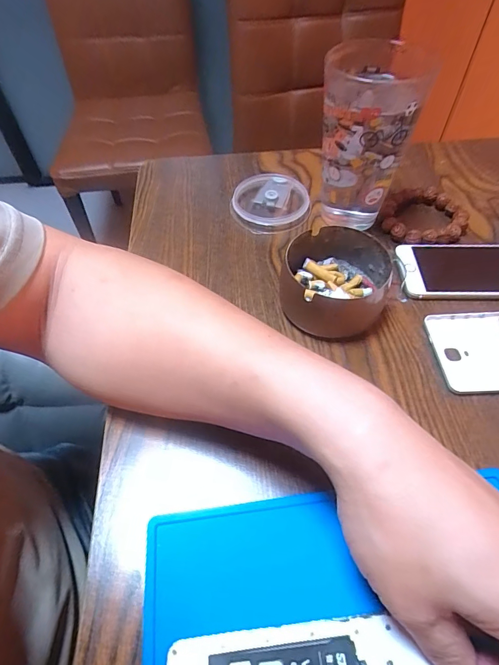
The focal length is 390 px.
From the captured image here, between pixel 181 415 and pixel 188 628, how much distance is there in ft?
0.366

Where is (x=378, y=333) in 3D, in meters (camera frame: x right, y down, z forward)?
(0.106, 0.001, 0.323)

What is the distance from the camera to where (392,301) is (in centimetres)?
34.7

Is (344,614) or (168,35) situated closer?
(344,614)

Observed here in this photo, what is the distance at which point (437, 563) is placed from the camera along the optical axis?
0.154 metres

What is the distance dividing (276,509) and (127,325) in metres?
0.145

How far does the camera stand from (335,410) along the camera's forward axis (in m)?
0.182

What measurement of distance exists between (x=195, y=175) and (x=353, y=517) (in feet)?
1.365

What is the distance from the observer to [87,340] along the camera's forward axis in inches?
9.52

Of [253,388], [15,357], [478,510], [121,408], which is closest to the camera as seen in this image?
[478,510]

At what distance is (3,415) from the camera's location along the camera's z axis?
51.9 centimetres

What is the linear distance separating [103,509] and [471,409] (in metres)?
0.262

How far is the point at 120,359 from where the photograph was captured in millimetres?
233

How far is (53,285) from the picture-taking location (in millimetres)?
253

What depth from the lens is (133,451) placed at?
27.2 cm

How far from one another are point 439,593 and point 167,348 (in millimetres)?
167

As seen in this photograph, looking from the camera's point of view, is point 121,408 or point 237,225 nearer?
point 121,408

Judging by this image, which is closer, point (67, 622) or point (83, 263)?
point (83, 263)

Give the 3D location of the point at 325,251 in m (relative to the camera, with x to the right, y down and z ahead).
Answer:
(0.068, -0.073, 0.354)

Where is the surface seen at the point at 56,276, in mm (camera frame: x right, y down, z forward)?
(-124, -36, 252)

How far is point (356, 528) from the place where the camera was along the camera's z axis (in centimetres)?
17.3

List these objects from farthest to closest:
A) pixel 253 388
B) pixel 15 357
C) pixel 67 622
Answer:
pixel 15 357, pixel 67 622, pixel 253 388

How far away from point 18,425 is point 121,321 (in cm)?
39.8
